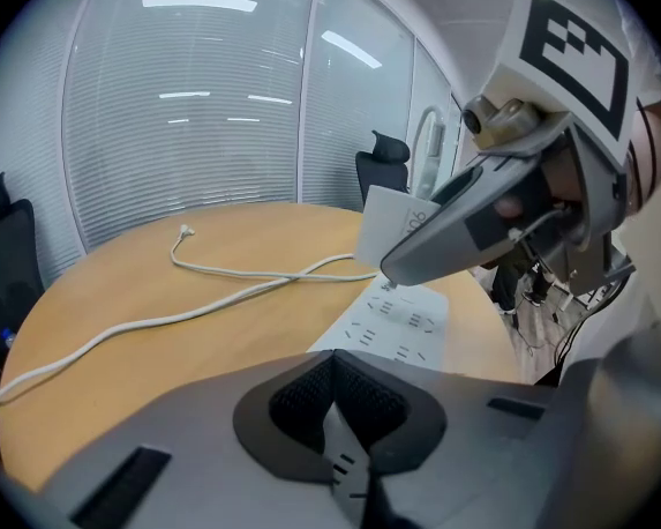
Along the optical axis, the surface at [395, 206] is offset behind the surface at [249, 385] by 0.04 m.
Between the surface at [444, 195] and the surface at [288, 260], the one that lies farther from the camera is the surface at [288, 260].
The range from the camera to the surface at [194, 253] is 0.27 m.
